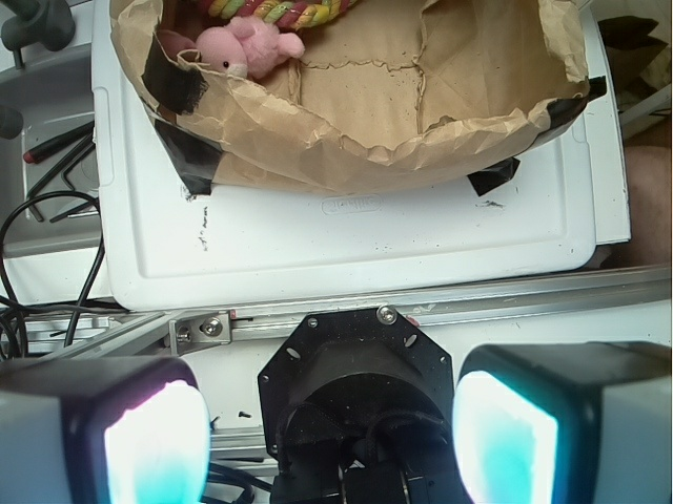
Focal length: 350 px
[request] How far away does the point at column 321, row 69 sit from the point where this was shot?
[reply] 28.3 cm.
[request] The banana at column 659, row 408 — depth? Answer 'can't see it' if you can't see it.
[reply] can't see it
